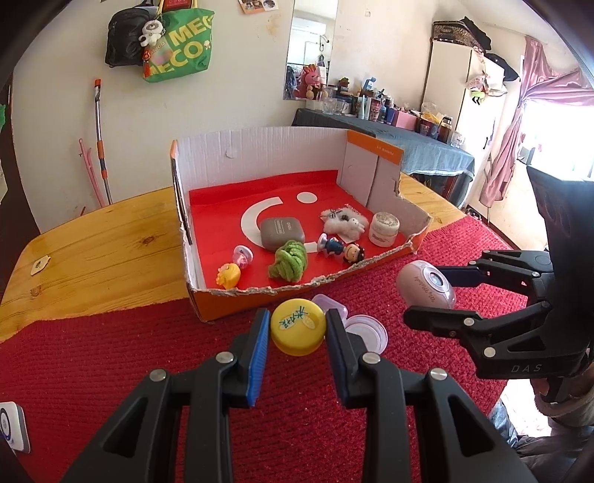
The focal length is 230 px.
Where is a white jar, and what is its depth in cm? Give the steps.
Location: (384, 229)
Edges: (369, 224), (397, 235)
Size in pixels = √((397 − 369)² + (235 − 224)²) = 30 px
True size ≈ 3.6 cm
Distance = focal length × true size / size in pixels = 230 × 3.6 / 30 = 27.6 cm
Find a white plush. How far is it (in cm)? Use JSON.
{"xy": [345, 222], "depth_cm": 28.0}
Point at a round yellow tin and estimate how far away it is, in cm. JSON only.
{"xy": [298, 327], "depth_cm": 11.2}
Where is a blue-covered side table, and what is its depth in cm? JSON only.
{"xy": [427, 149], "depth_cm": 88.7}
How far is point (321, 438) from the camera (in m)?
0.12
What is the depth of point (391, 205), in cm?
30.1
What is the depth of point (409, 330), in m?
0.19
